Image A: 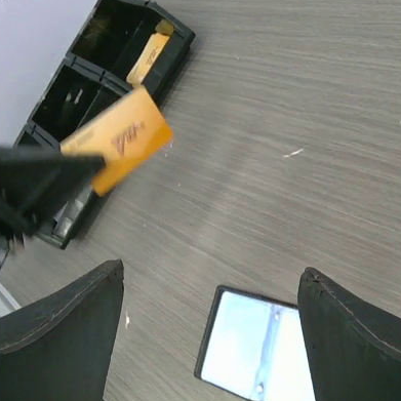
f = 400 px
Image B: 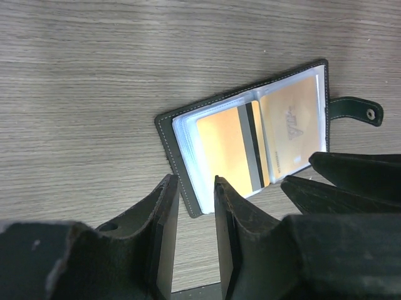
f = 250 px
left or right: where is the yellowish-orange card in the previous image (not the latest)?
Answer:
Left.
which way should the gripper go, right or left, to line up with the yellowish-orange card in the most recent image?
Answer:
Right.
